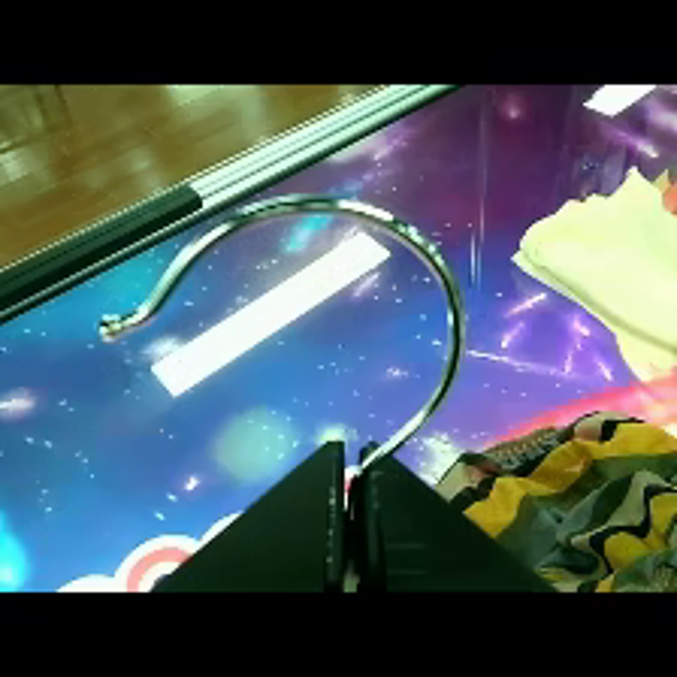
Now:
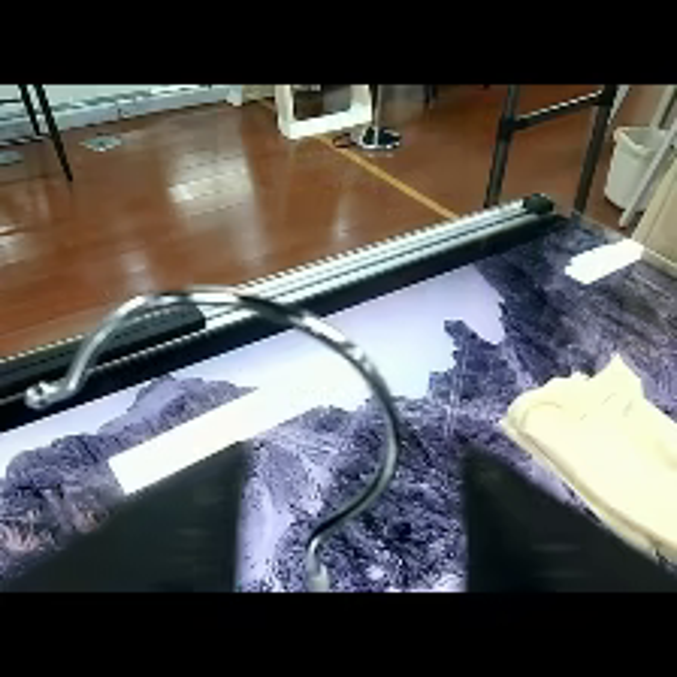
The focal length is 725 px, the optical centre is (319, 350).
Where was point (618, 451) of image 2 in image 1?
[638, 269]
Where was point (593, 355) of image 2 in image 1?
[609, 174]
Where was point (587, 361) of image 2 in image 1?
[602, 181]
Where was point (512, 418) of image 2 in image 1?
[526, 251]
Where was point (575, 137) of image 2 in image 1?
out of view
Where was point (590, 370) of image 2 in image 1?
[607, 190]
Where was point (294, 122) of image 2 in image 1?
out of view
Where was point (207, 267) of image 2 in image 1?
[210, 153]
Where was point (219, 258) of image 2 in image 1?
[221, 142]
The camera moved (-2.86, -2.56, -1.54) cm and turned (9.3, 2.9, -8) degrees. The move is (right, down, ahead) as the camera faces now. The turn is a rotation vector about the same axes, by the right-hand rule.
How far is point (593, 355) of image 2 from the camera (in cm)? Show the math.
In image 1: (609, 174)
Lens distortion: small
With the camera's turn undone = (609, 174) rotated by (-9.3, -2.9, 8) degrees = (574, 334)
Disparity in y = 334 − 355 = -21 px
Pixels from centre = 334 − 350 = -16 px
Depth = (focal length × move down − pixels from centre × move ahead) ÷ disparity = (725 × (-2.56) − (-16) × (-1.54)) ÷ (-21) = (-1856 − 24.64) ÷ (-21) = -1880.64 ÷ (-21) = 89.6 cm
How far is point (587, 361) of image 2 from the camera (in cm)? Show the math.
In image 1: (602, 181)
Lens distortion: small
With the camera's turn undone = (602, 181) rotated by (-9.3, -2.9, 8) degrees = (567, 340)
Disparity in y = 340 − 361 = -21 px
Pixels from centre = 340 − 350 = -10 px
Depth = (focal length × move down − pixels from centre × move ahead) ÷ disparity = (725 × (-2.56) − (-10) × (-1.54)) ÷ (-21) = (-1856 − 15.4) ÷ (-21) = -1871.4 ÷ (-21) = 89.1 cm
